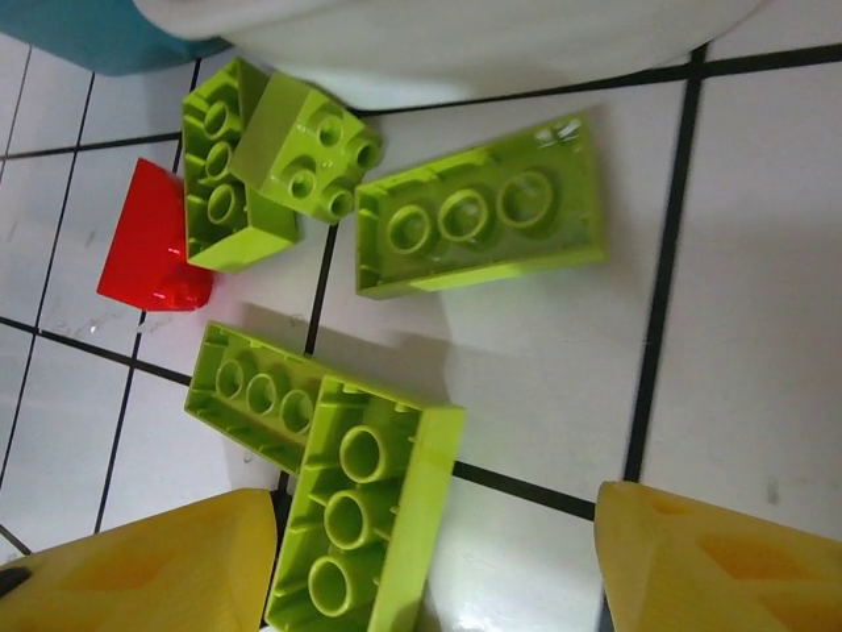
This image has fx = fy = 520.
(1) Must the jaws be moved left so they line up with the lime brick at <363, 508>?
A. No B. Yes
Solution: B.
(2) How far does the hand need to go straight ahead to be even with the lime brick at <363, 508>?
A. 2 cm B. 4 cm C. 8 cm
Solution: A.
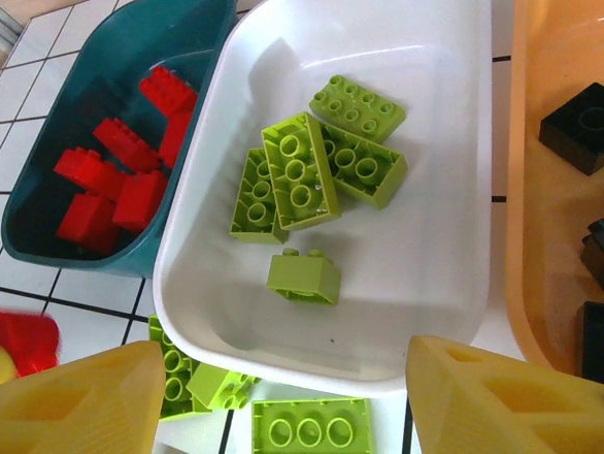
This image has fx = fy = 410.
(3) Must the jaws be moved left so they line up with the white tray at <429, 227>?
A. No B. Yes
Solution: A.
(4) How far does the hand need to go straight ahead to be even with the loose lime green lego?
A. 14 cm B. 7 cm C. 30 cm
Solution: B.
